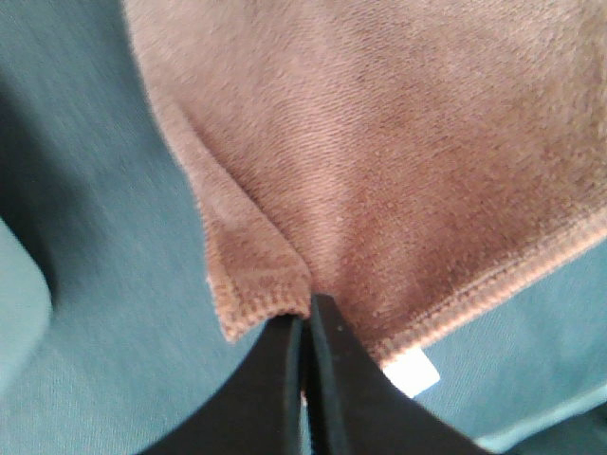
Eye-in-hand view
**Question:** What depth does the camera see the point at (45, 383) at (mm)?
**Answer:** 274 mm

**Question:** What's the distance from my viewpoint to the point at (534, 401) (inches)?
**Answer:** 12.0 in

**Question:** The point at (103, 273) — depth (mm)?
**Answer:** 253 mm

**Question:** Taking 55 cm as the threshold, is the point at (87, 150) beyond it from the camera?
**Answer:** no

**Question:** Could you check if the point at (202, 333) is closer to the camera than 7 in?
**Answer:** no

